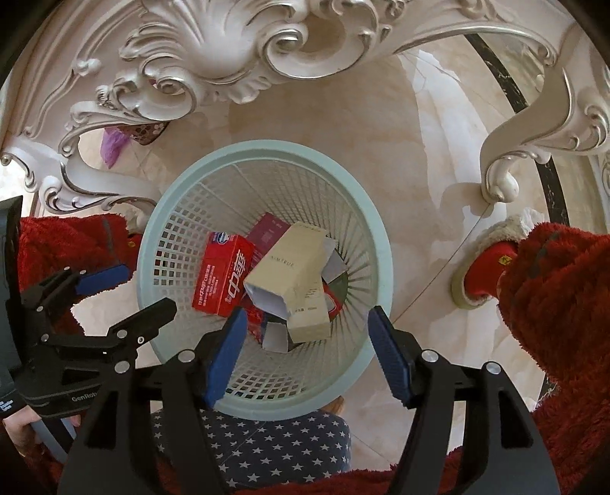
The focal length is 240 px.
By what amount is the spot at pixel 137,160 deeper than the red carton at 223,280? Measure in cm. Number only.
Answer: 31
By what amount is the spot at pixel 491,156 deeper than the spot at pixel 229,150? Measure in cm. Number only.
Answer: 6
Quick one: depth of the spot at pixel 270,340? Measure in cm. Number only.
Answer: 27
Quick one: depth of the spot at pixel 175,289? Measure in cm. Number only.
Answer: 25
